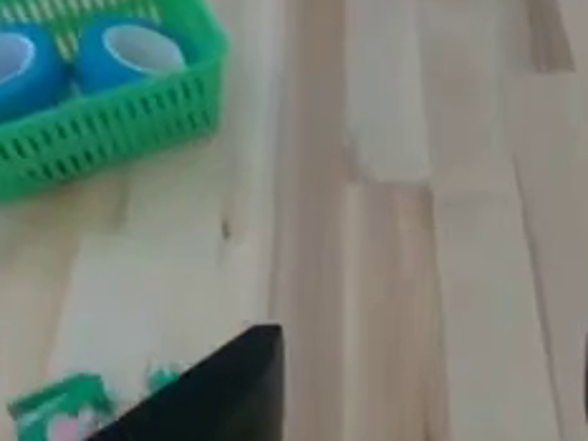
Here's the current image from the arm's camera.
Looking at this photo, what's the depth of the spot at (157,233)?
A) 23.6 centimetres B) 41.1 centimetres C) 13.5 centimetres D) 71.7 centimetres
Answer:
B) 41.1 centimetres
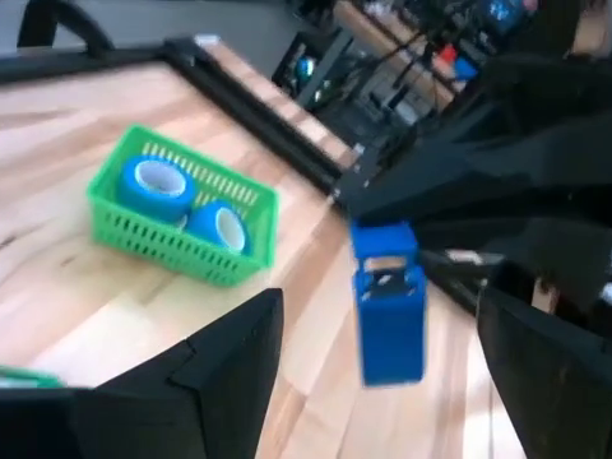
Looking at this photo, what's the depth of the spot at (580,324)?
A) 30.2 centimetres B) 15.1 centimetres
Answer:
B) 15.1 centimetres
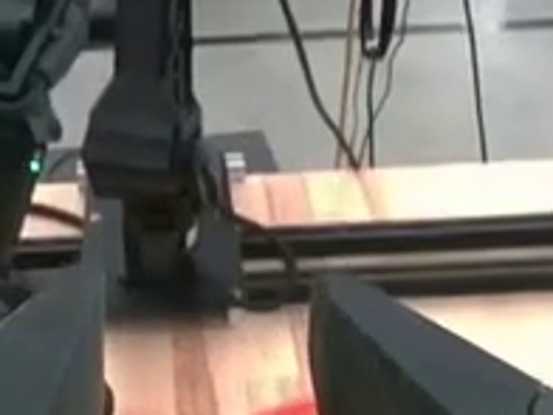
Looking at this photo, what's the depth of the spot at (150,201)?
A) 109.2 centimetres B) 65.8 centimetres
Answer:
B) 65.8 centimetres
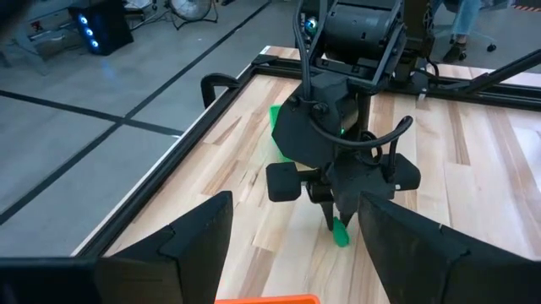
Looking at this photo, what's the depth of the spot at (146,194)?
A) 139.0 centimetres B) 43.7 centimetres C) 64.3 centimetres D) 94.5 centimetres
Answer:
B) 43.7 centimetres
